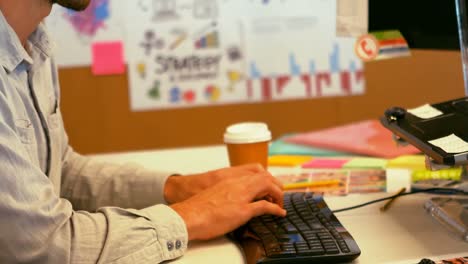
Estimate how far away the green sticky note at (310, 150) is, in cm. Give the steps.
Edge pixels: (268, 151), (351, 154)
Real size ~ 13.0 cm
Size in pixels = sqrt((351 - 268)**2 + (154 - 151)**2) = 83 px
Focal length ~ 1040 px
Distance from the camera = focal length * real size / size in pixels = 1040 * 13.0 / 83 = 162.9 cm
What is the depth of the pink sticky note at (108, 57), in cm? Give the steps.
Edge pixels: (91, 58), (124, 58)
Real size ~ 7.6 cm
Size in pixels = 124 - 91 = 33 px
Distance from the camera = focal length * real size / size in pixels = 1040 * 7.6 / 33 = 239.5 cm
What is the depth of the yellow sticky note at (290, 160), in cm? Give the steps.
Edge pixels: (268, 159), (311, 159)
Real size ~ 6.6 cm
Size in pixels = 311 - 268 = 43 px
Distance from the camera = focal length * real size / size in pixels = 1040 * 6.6 / 43 = 159.6 cm
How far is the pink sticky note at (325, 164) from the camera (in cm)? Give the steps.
Edge pixels: (304, 163), (345, 164)
Real size ~ 6.0 cm
Size in pixels = sqrt((345 - 304)**2 + (164 - 163)**2) = 41 px
Distance from the camera = focal length * real size / size in pixels = 1040 * 6.0 / 41 = 152.2 cm
